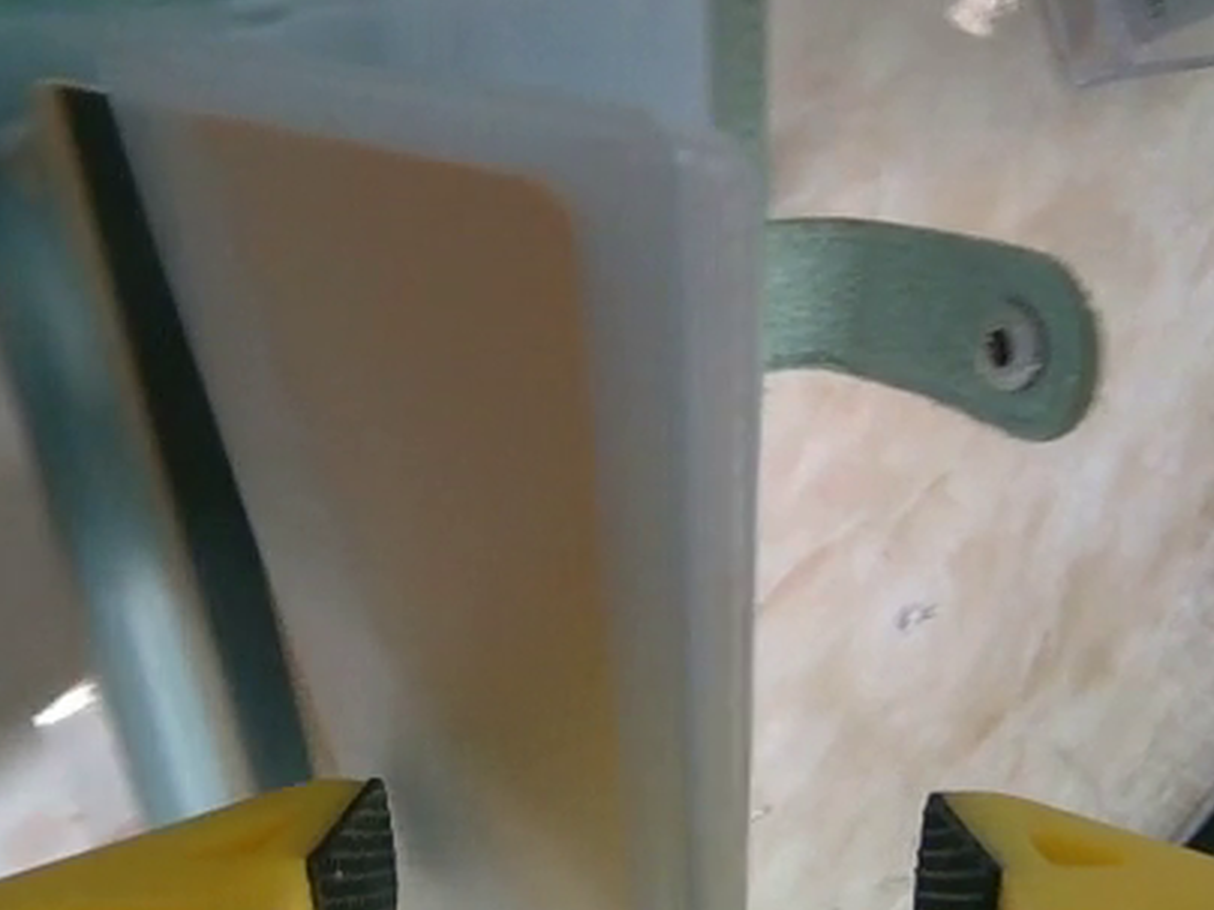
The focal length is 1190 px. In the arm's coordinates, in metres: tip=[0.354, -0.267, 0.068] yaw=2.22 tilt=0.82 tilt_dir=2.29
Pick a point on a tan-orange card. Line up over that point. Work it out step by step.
Tan-orange card: at (383, 403)
Where the gripper would land: (302, 599)
Offset right in the image ≈ -0.013 m, after correcting for the viewing angle (in raw pixels, the point is right of the landing spot)
Offset up in the image ≈ 0.037 m
Image right, in the arm's axes = (cos(yaw), sin(yaw)) = (cos(2.22), sin(2.22)) = (-0.605, 0.797)
Image up, in the arm's axes = (-sin(yaw), cos(yaw)) = (-0.797, -0.605)
Move = offset right * image right + offset up * image up = -0.013 * (-0.605, 0.797) + 0.037 * (-0.797, -0.605) = (-0.022, -0.033) m
Goal = tip + move = (0.354, -0.267) + (-0.022, -0.033) = (0.332, -0.300) m
Length of the move = sqrt((-0.022)^2 + (-0.033)^2) = 0.040 m
Lined up to begin with (within 0.02 m)? 0.040 >= 0.02, so no
